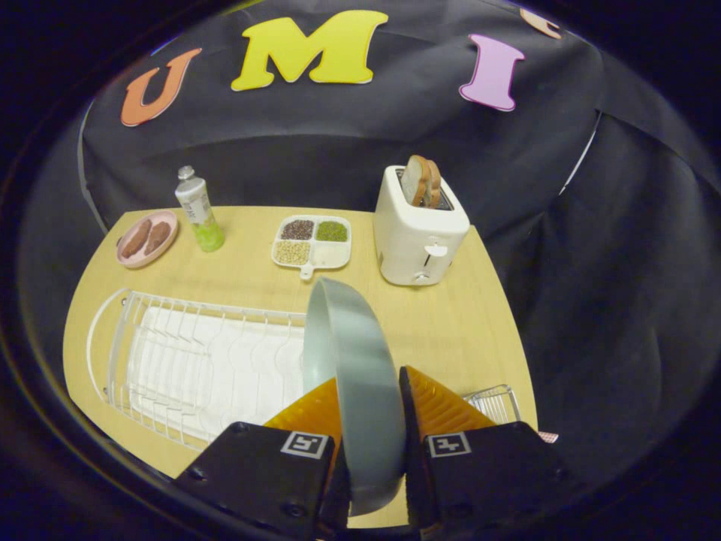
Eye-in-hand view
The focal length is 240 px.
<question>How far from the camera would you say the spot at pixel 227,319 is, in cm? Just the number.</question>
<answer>35.7</answer>
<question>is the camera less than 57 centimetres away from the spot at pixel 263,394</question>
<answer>yes</answer>
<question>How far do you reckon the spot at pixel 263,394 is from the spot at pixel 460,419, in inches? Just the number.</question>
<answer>12.3</answer>
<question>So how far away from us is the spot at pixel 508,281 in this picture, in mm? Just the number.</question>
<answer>900</answer>
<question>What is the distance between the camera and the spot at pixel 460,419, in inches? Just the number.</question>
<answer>2.9</answer>
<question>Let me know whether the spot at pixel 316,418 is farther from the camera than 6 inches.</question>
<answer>no</answer>
